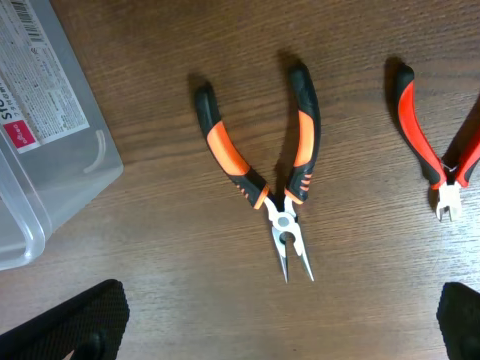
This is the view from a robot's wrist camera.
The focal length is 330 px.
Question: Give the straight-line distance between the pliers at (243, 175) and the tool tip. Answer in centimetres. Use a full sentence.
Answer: Right now, the pliers at (243, 175) is 13.5 cm from the gripper tips.

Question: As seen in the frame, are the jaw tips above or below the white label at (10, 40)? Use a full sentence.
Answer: The jaw tips appear below the white label at (10, 40) in the frame.

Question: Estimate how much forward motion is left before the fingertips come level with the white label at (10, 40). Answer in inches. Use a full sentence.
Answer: In the pointing direction, the distance still to close between the jaws and the white label at (10, 40) is 4.5 in.

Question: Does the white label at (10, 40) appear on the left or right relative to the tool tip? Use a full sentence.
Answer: The lateral correction needed for the white label at (10, 40) is to the left.

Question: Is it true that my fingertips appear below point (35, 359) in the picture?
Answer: No.

